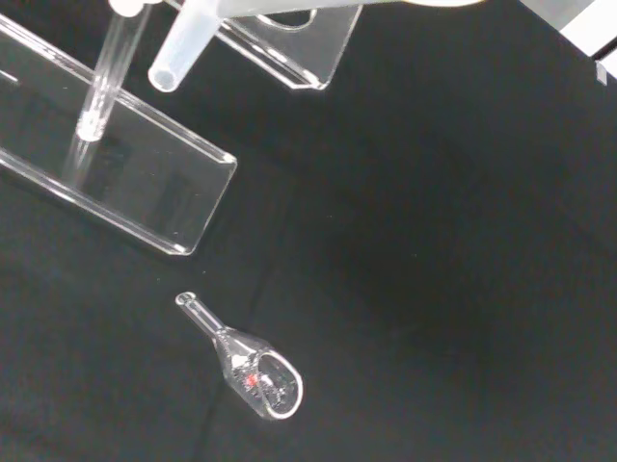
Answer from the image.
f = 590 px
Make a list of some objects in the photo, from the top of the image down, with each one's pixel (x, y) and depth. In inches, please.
1. clear glass test tube: [123, 35], 12.7 in
2. clear acrylic stand: [308, 55], 10.9 in
3. clear acrylic stand: [154, 179], 16.7 in

